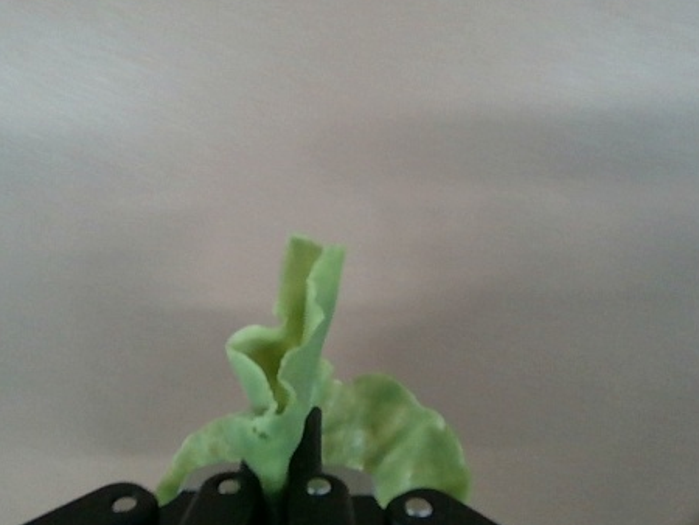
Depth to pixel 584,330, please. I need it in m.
0.278
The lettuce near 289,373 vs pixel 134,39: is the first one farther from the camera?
No.
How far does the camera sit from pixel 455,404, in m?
0.285
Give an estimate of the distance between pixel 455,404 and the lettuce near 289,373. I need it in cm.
16.5
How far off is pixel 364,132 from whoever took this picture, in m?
0.253
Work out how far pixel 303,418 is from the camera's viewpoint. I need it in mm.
140
